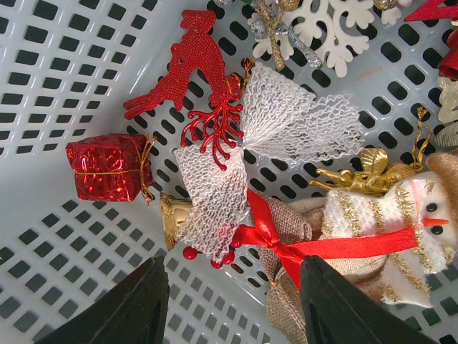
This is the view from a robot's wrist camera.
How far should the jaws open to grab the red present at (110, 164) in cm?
4.2 centimeters

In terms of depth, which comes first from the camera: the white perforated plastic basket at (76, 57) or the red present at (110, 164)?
The white perforated plastic basket

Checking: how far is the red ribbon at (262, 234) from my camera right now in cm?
14.8 centimeters

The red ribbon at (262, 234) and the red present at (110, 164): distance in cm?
8.8 centimeters

